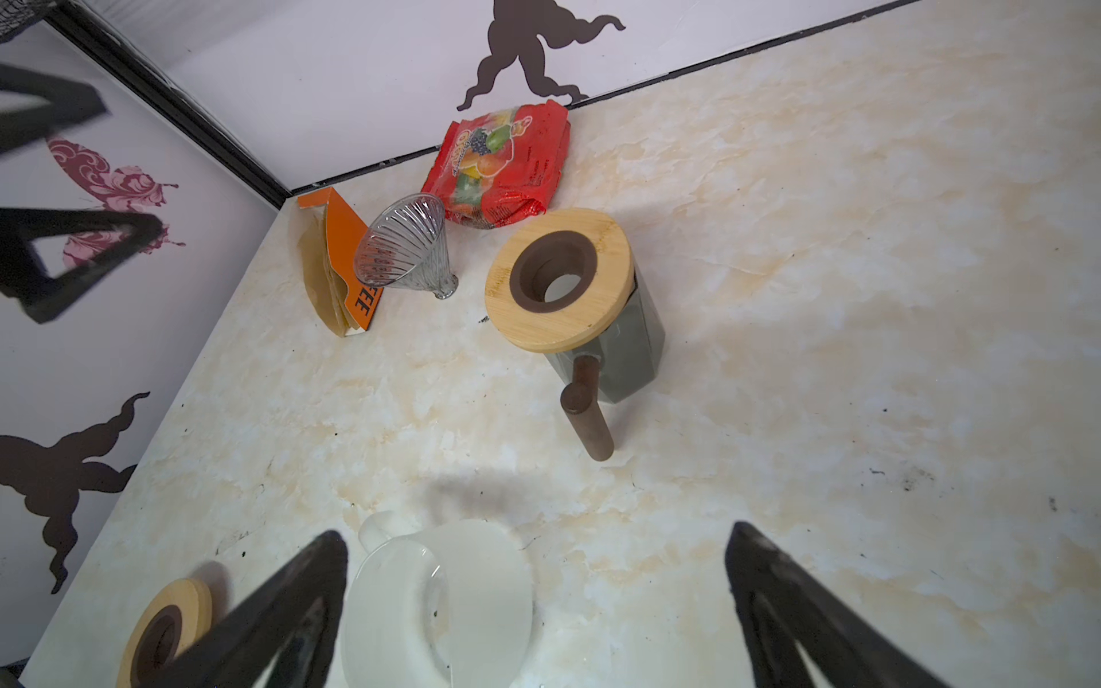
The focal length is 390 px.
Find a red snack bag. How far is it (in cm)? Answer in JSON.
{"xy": [495, 175], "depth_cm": 44.1}
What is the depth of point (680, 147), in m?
0.40
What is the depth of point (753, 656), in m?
0.09
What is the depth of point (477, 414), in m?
0.35
